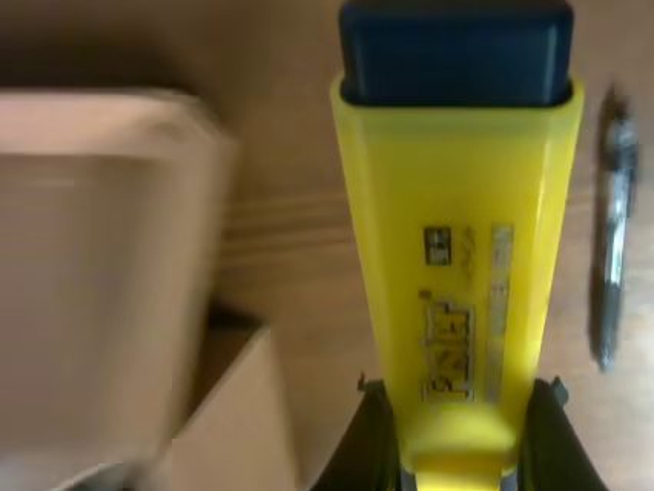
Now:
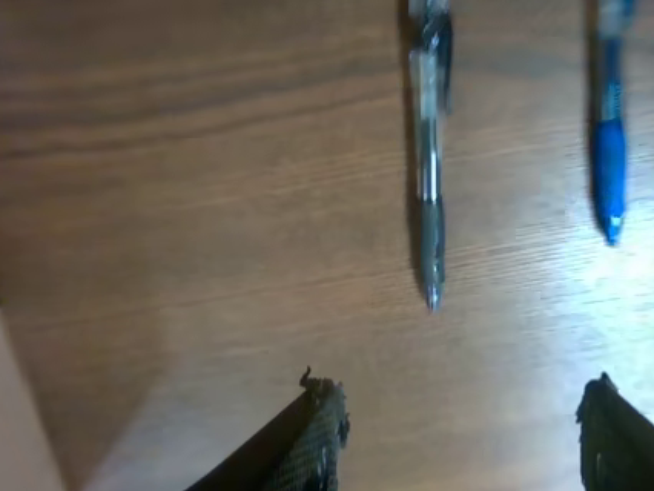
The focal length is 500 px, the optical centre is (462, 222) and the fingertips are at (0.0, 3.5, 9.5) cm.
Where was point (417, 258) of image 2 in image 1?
[596, 328]
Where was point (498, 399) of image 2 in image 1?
[650, 453]
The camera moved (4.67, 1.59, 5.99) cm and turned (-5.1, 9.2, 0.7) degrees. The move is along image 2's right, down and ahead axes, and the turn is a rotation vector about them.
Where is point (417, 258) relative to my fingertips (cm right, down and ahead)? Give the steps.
In image 1: (596, 328)
Lens distortion: small
Corrected for the turn = (596, 328) rotated by (5.1, -9.2, -0.7) degrees = (512, 279)
Shift in x = 512 - 417 = 95 px
Pixels from centre = 512 - 462 = 50 px
Depth = (focal length * move right - pixels from centre * move ahead) / shift = (500 * 4.67 - 50 * 5.99) / 95 = (2335 - 299.5) / 95 = 2035.5 / 95 = 21.4 cm
Right of the camera = (x - centre x) * depth / focal length = (417 - 462) * 21.4 / 500 = -1.9 cm
Down from the camera = (y - centre y) * depth / focal length = (258 - 222) * 21.4 / 500 = 1.5 cm
Offset = (right, down, depth) - fingertips = (-1.9, 1.5, 21.4) - (0.0, 3.5, 9.5) = (-1.9, -2.0, 11.9) cm
If I closed now, would that point be between the fingertips? no
